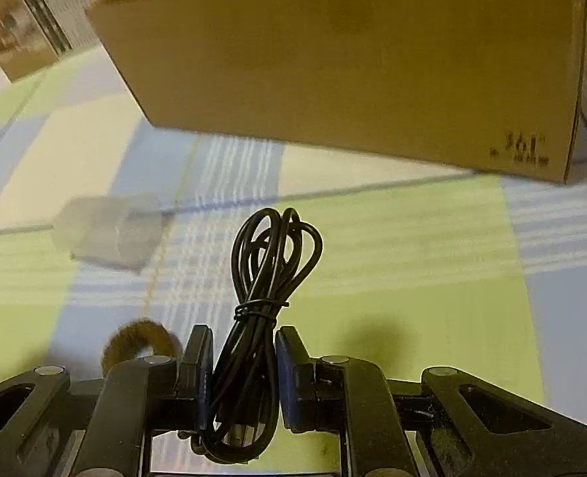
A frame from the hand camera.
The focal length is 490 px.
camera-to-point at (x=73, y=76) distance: 54.3 cm
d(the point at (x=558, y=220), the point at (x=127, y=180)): 31.8 cm
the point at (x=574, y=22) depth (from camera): 18.7 cm
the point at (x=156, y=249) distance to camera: 33.1 cm
